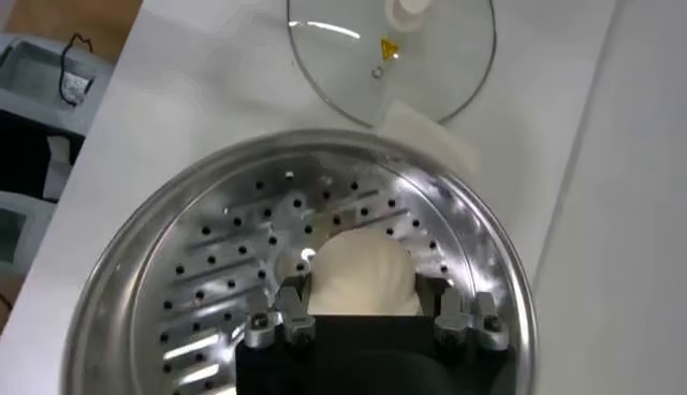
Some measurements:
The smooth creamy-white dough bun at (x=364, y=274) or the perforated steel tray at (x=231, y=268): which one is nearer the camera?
The smooth creamy-white dough bun.
